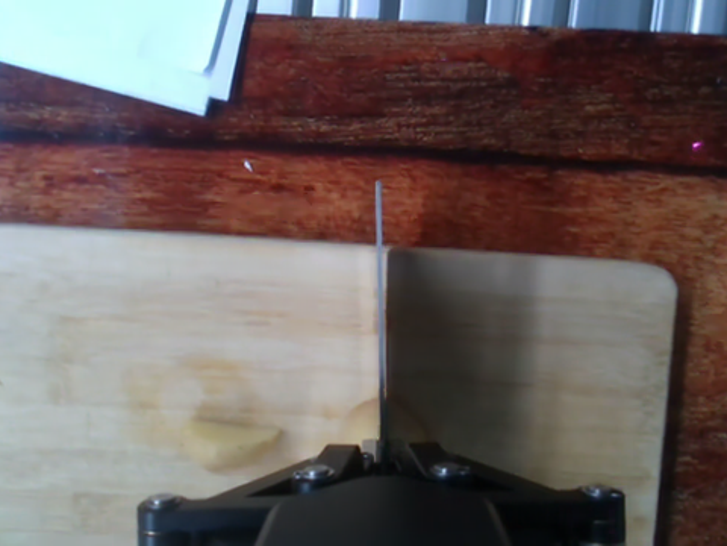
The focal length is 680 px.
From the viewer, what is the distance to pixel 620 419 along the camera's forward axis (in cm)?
30.4

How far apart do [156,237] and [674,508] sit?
27.4 centimetres

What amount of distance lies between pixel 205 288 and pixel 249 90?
93 mm

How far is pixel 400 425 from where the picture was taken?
0.304 meters

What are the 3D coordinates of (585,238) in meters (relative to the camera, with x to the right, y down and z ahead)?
(0.104, -0.016, 0.317)

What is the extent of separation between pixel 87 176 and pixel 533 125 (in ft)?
0.678

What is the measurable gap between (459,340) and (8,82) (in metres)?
0.234

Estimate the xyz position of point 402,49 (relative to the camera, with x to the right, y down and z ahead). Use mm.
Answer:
(18, -103, 313)

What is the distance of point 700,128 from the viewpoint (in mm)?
312

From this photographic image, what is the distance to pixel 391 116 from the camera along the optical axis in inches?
12.42

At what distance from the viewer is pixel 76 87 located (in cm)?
31.7

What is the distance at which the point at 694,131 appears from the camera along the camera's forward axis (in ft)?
1.025

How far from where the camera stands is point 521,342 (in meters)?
0.303

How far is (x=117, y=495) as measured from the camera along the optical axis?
312mm
